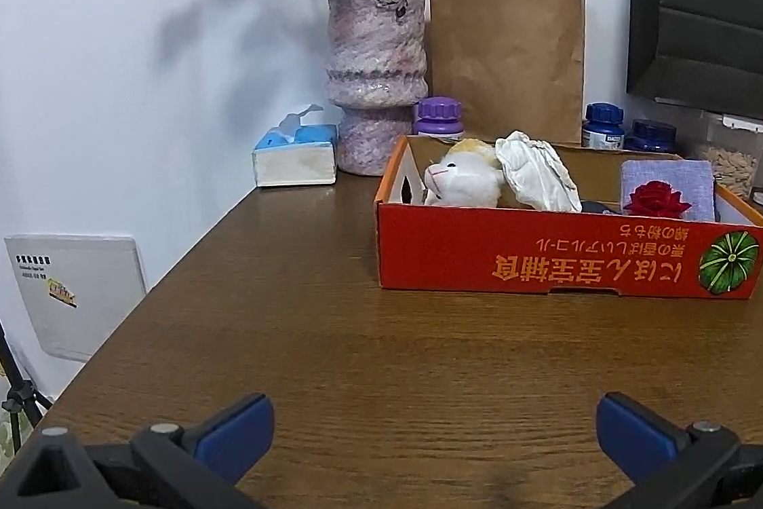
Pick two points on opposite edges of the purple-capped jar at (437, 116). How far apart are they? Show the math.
Physical size ≈ 5.4 cm
Edges: (416, 114), (460, 119)
Size in the image = √((460 - 416)² + (119 - 114)²) = 44 px
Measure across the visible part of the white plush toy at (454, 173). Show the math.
Physical size ≈ 6.2 cm
Edges: (424, 173), (502, 173)
Size in the image = 502 - 424 = 78 px
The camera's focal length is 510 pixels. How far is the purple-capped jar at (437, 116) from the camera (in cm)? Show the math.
Distance = focal length × physical size / size in the image = 510 × 5.4 / 44 = 62.6 cm
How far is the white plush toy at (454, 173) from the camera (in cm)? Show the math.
Distance = focal length × physical size / size in the image = 510 × 6.2 / 78 = 40.5 cm
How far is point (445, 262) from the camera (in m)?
0.37
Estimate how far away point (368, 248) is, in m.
0.45
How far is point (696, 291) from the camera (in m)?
0.38
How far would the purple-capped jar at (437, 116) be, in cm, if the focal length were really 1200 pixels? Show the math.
Distance = focal length × physical size / size in the image = 1200 × 5.4 / 44 = 147.3 cm
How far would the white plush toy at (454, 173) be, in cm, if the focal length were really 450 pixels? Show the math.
Distance = focal length × physical size / size in the image = 450 × 6.2 / 78 = 35.8 cm
